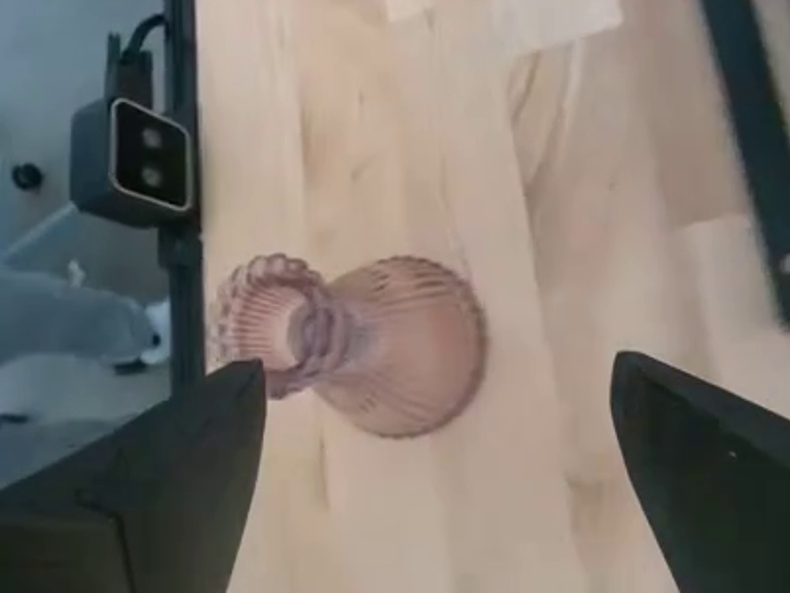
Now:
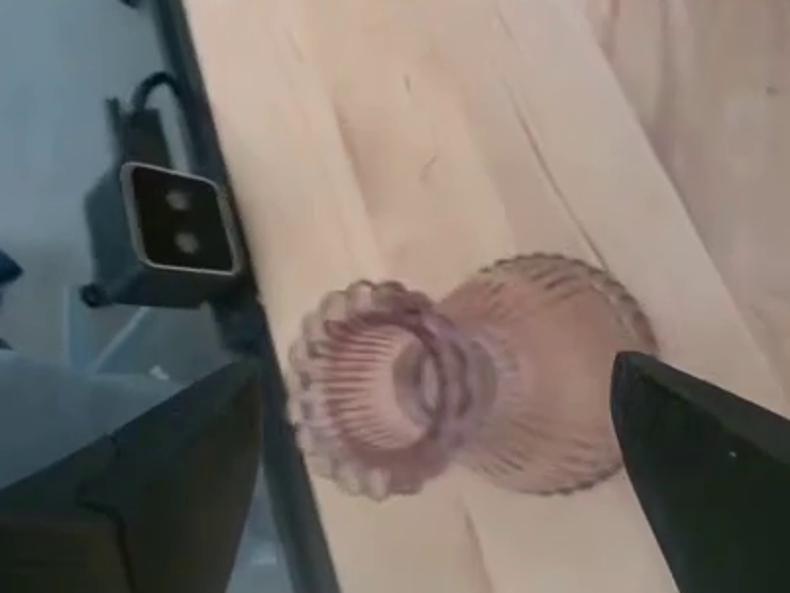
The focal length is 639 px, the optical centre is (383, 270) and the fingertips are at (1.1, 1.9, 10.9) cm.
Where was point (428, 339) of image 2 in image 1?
[313, 304]
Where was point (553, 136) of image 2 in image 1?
[458, 174]
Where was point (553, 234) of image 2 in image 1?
[438, 247]
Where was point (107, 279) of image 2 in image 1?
[74, 189]
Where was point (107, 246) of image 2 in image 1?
[83, 161]
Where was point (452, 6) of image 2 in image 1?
[413, 47]
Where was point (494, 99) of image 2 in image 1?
[423, 131]
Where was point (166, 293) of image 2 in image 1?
[122, 212]
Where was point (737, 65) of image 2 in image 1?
[594, 161]
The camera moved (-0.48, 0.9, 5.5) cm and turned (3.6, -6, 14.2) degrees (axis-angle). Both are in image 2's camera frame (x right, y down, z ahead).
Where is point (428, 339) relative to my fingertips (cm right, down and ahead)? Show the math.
Same point in image 1: (313, 304)
Lens distortion: small
Corrected for the turn = (313, 304) rotated by (-3.6, 6, -14.2) degrees = (395, 352)
Parallax in x = 395 - 428 = -33 px
Pixels from centre = 395 - 383 = 12 px
Depth = (focal length × move right - pixels from centre × move ahead) / parallax = (639 × (-0.48) - 12 × 5.5) / (-33) = (-306.72 - 66) / (-33) = -372.72 / (-33) = 11.3 cm
Right of the camera = (x - centre x) × depth / focal length = (428 - 383) × 11.3 / 639 = 0.8 cm
Down from the camera = (y - centre y) × depth / focal length = (339 - 270) × 11.3 / 639 = 1.2 cm
Offset = (right, down, depth) - fingertips = (0.8, 1.2, 11.3) - (1.1, 1.9, 10.9) = (-0.3, -0.7, 0.4) cm
Between the fingers? maybe
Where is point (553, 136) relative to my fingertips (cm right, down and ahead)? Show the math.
Same point in image 1: (458, 174)
Lens distortion: small
Corrected for the turn = (458, 174) rotated by (-3.6, 6, -14.2) degrees = (504, 189)
Parallax in y = 189 - 136 = 53 px
Pixels from centre = 189 - 270 = -81 px
Depth = (focal length × move down - pixels from centre × move ahead) / parallax = (639 × 0.9 - (-81) × 5.5) / 53 = (575.1 - (-445.5)) / 53 = 1020.6 / 53 = 19.3 cm
Right of the camera = (x - centre x) × depth / focal length = (553 - 383) × 19.3 / 639 = 5.1 cm
Down from the camera = (y - centre y) × depth / focal length = (136 - 270) × 19.3 / 639 = -4.0 cm
Offset = (right, down, depth) - fingertips = (5.1, -4.0, 19.3) - (1.1, 1.9, 10.9) = (4.0, -5.9, 8.4) cm
Between the fingers? no
